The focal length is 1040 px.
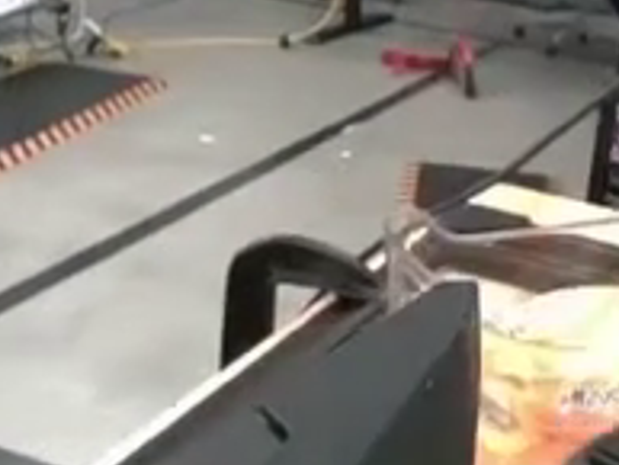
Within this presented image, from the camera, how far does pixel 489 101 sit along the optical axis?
4173 millimetres

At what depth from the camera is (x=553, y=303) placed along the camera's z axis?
0.55m

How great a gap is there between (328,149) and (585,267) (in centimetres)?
285.2

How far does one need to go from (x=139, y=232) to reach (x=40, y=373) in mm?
733

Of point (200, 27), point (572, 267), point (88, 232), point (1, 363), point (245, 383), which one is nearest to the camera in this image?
point (245, 383)

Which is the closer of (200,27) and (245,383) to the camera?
(245,383)

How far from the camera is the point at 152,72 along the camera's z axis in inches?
171.31

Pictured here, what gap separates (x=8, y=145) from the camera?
350.2cm

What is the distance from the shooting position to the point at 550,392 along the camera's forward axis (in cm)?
49.3

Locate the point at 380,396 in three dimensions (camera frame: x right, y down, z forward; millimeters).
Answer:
(6, 12, 79)

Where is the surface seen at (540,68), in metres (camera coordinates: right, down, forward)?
(1.072, -0.762, 4.749)

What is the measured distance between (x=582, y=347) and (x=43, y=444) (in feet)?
5.41

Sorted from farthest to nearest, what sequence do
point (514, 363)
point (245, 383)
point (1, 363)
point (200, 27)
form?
point (200, 27) → point (1, 363) → point (245, 383) → point (514, 363)

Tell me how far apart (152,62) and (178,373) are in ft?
7.99

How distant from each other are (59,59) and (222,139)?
1.12 metres

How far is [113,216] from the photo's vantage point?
299.9cm

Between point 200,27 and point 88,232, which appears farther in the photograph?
point 200,27

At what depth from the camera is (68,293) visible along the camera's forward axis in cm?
256.7

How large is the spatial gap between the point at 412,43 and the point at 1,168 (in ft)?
7.28

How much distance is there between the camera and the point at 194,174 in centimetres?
329.7

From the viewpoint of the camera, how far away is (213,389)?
0.59 metres

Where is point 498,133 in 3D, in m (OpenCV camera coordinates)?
(0.689, -0.360, 3.756)

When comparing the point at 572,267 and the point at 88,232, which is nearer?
the point at 572,267
